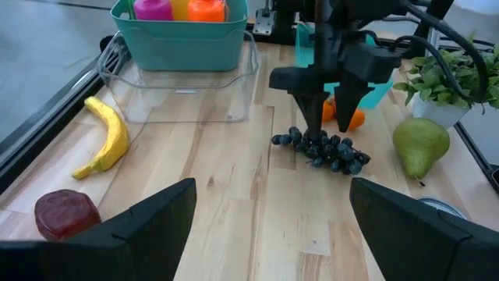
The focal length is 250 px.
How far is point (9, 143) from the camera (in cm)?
38.8
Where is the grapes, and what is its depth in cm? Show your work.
Location: (323, 147)
Edge pixels: (273, 135), (367, 163)
Apparent size = √((367 - 273)² + (163 - 135)²) = 98 px
Physical size ≈ 14.9 cm
Depth = focal length · physical size / apparent size = 250 · 14.9 / 98 = 38.0 cm
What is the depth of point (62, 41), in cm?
243.9
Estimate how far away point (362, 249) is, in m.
0.322
